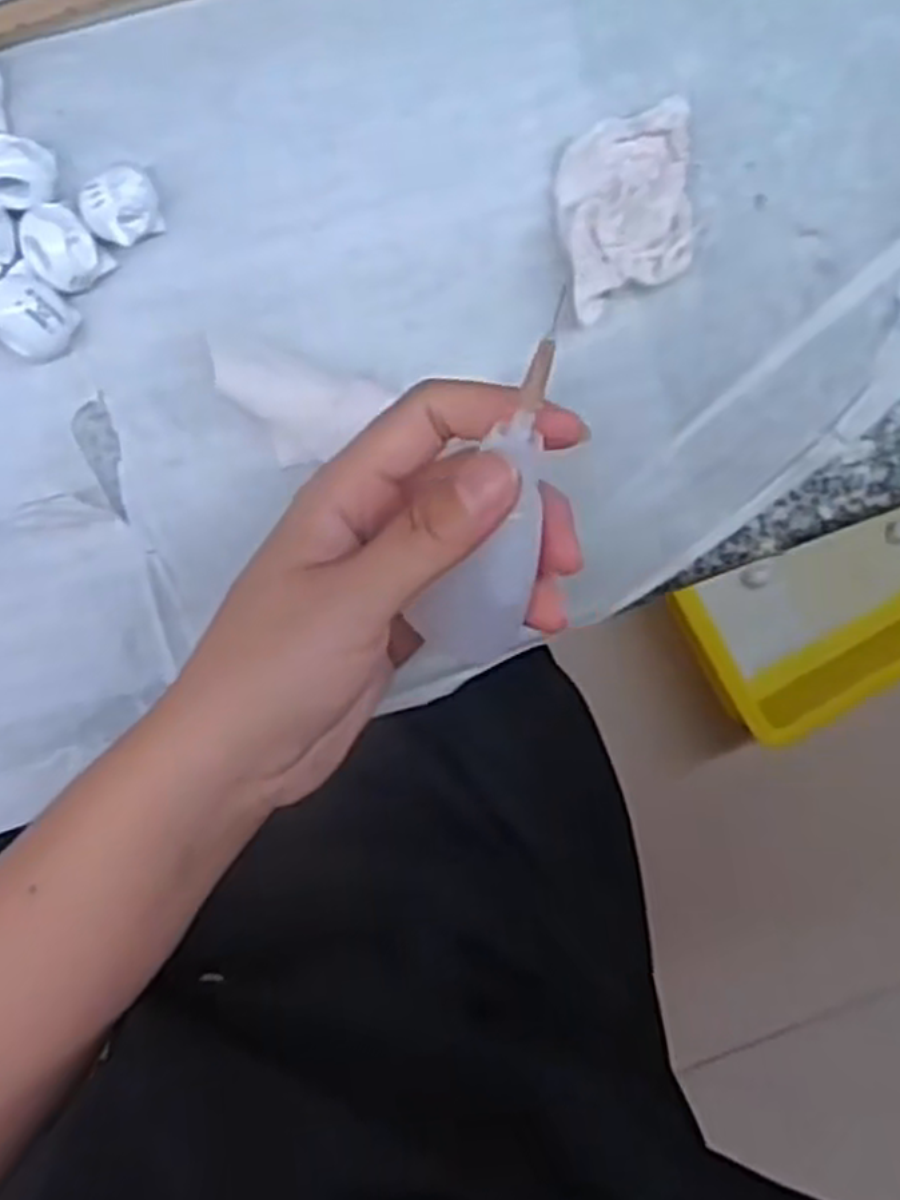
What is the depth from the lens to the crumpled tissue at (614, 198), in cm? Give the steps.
Edge pixels: (681, 98), (581, 325)
Real span across the view ~ 7.7 cm
Apparent span = sqrt((681 - 581)**2 + (325 - 98)**2) = 248 px
Focal length ~ 1030 px
Depth = focal length * real span / apparent span = 1030 * 7.7 / 248 = 32.0 cm
